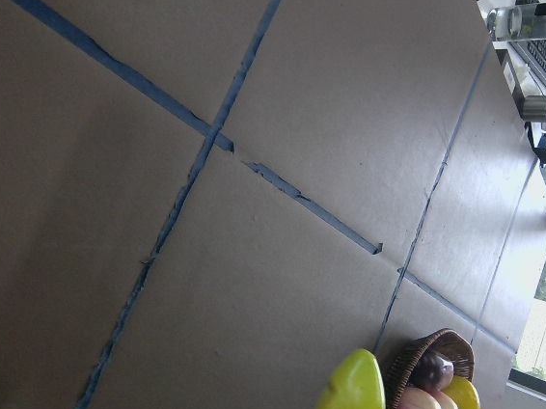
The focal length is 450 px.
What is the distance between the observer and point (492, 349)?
40.05 inches

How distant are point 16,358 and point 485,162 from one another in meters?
0.755

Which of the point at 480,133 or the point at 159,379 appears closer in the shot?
the point at 159,379

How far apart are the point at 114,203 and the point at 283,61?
19.4 centimetres

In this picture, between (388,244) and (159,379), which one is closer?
(159,379)

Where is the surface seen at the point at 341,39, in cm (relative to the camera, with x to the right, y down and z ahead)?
(6.8, -16.5, 44.7)

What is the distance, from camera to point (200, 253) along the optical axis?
36.8cm

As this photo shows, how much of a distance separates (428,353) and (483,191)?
324 mm

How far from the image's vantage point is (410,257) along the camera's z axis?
640mm

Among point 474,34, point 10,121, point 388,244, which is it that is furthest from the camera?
point 474,34

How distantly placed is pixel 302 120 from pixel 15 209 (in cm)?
25.6

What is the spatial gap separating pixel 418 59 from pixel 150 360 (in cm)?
46.1

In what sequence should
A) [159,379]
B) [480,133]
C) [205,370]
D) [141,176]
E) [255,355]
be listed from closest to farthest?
[141,176] < [159,379] < [205,370] < [255,355] < [480,133]

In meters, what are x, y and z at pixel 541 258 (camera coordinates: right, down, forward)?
(0.731, 0.146, 1.207)

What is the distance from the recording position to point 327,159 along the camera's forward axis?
0.466 meters

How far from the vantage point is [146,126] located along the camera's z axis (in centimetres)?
31.5

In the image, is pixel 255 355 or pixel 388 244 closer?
pixel 255 355

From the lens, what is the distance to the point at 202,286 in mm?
375

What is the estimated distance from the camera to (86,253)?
0.984ft

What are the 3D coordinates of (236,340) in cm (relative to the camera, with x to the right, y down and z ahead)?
(-3.4, 12.6, 41.6)

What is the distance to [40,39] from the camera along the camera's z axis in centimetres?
25.9

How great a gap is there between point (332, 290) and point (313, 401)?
0.135 metres

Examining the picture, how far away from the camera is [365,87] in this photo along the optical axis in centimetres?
49.1
